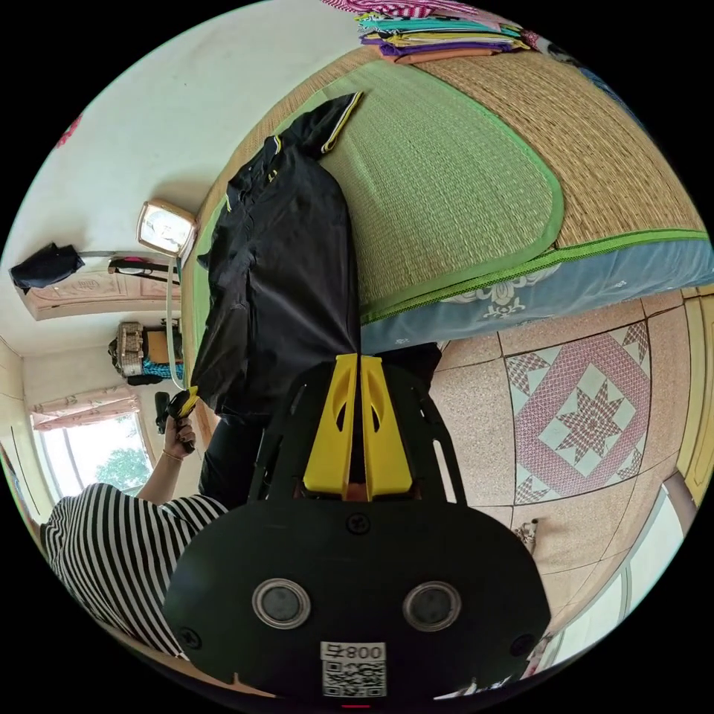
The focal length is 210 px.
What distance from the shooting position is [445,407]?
915 mm

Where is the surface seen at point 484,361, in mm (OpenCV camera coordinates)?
(547, 1, 789)

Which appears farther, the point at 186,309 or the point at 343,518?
the point at 186,309

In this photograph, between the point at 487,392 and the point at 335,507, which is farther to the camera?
the point at 487,392

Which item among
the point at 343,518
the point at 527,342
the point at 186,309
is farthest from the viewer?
the point at 186,309

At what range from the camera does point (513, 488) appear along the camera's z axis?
0.723 metres

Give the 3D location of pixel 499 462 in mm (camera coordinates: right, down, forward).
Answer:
(667, 466, 768)

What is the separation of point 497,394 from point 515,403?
8.9cm

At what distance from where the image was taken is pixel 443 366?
2.957ft

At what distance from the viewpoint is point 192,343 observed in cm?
106.7

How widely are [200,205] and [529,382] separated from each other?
7.163 ft

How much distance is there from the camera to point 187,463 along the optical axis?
9.198 feet

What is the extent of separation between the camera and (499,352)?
74.5cm

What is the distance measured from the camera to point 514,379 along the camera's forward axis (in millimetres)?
715

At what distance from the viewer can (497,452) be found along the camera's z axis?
2.543ft

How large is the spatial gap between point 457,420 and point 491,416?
162mm

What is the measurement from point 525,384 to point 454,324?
66.1 cm

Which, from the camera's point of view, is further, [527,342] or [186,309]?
[186,309]

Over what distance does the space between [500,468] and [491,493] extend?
163mm

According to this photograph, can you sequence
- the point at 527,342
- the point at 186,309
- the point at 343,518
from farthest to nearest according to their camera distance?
the point at 186,309, the point at 527,342, the point at 343,518

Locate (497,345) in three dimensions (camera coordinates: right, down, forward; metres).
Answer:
(0.585, -0.067, 0.748)

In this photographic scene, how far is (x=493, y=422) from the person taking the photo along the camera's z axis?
0.782 meters

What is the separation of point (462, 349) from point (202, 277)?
1.368 metres
